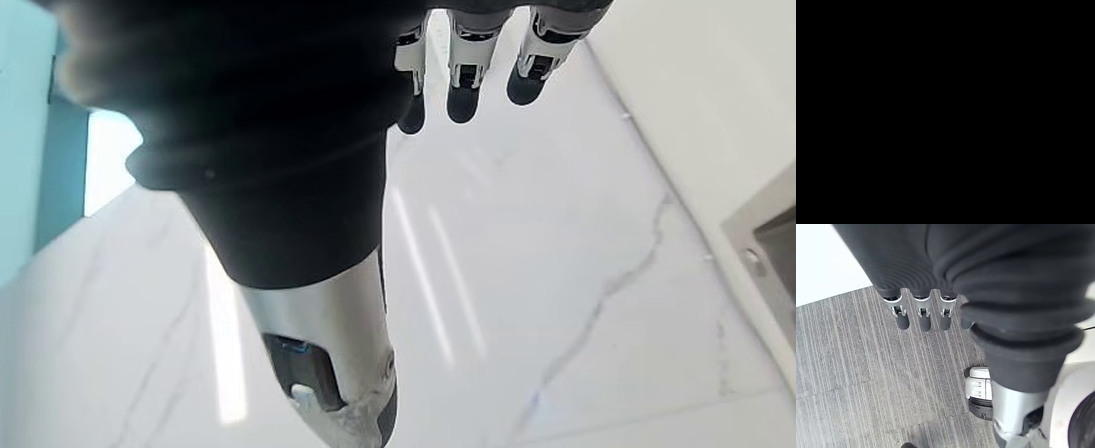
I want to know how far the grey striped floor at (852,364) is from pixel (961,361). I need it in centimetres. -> 46.4
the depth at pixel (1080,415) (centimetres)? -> 12.5
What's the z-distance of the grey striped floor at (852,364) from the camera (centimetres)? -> 59.2
